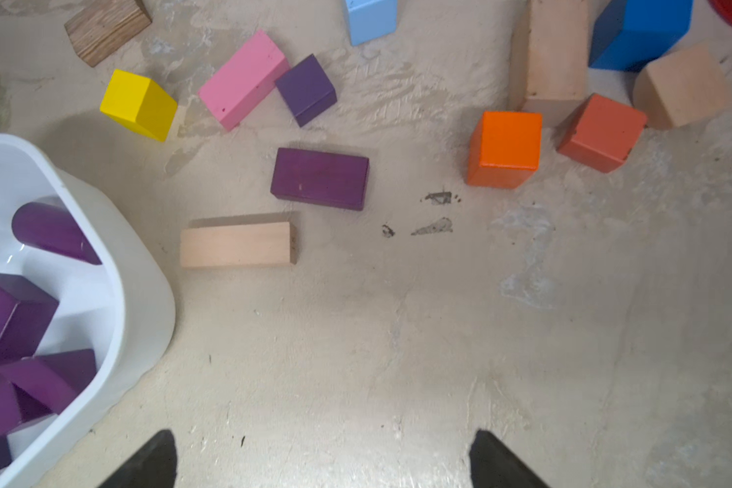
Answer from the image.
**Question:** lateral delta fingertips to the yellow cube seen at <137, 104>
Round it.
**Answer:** Should be 0.13 m left.

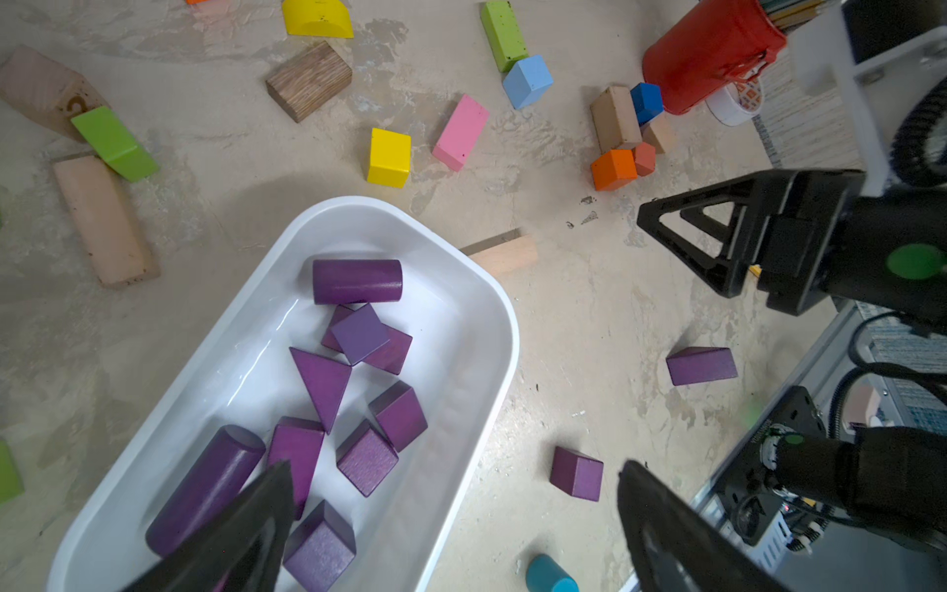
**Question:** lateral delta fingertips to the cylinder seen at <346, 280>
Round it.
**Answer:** Should be 0.07 m left.

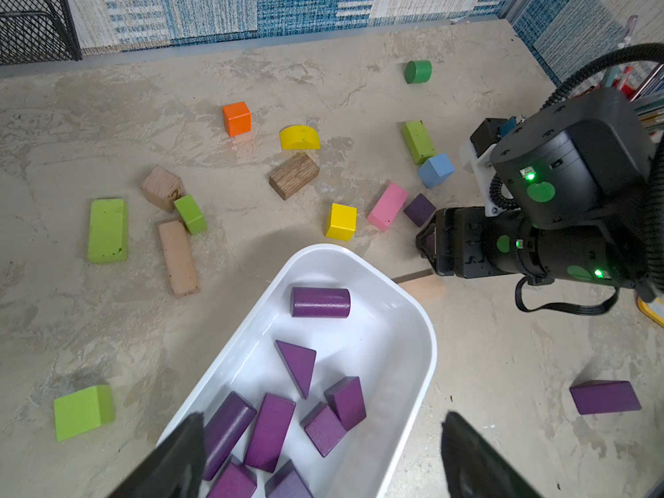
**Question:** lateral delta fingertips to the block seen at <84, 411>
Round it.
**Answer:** Should be 0.19 m left.

